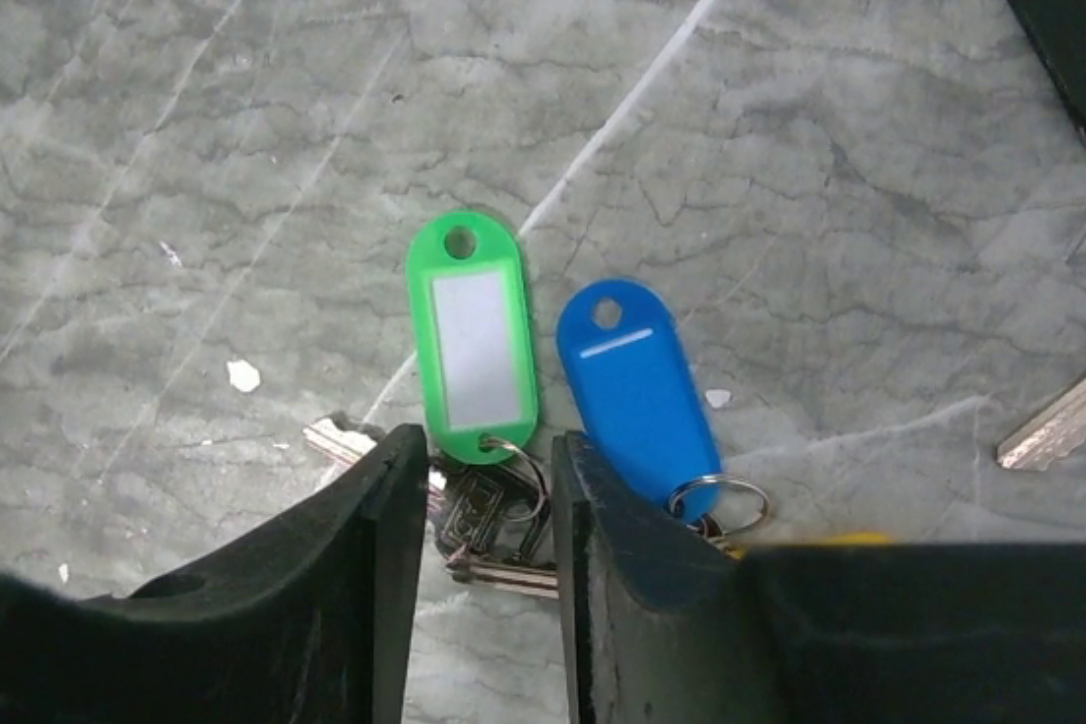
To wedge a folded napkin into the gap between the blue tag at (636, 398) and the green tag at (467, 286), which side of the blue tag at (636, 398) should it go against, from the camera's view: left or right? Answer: left
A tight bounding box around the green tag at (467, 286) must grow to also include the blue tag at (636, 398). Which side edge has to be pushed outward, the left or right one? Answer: right
